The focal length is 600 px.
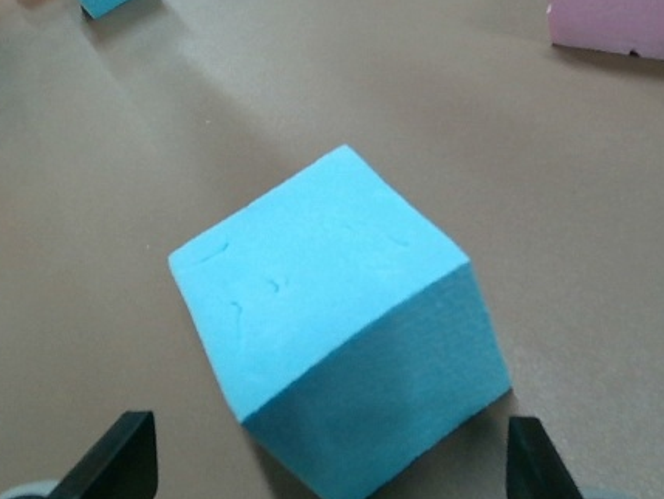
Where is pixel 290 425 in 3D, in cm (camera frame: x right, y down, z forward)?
(-0.9, 3.9, 13.6)

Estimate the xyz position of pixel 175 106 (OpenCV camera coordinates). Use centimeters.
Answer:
(-9.4, -8.7, 36.4)

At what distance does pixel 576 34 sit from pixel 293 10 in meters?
0.20

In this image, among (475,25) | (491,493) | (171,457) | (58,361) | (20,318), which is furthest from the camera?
(475,25)

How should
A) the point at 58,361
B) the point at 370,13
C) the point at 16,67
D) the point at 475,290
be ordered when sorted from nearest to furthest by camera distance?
the point at 475,290 → the point at 58,361 → the point at 370,13 → the point at 16,67

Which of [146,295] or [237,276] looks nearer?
[237,276]

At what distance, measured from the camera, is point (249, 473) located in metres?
0.19

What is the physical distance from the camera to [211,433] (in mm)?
206

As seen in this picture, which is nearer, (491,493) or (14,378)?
(491,493)

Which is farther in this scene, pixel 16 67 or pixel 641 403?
pixel 16 67

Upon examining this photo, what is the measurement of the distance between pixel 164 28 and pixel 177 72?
8.2 cm

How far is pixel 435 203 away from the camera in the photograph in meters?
0.23

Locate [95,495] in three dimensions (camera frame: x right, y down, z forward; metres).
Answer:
(-0.046, 0.048, 0.125)

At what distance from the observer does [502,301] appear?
7.69 inches

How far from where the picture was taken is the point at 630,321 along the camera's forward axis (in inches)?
6.84

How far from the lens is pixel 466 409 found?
171 mm

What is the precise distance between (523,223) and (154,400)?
147 mm

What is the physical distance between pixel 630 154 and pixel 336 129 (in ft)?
0.44

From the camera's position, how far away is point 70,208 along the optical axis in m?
0.33

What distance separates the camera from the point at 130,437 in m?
0.14

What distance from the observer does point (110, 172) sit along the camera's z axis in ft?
1.12

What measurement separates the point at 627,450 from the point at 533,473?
46 millimetres
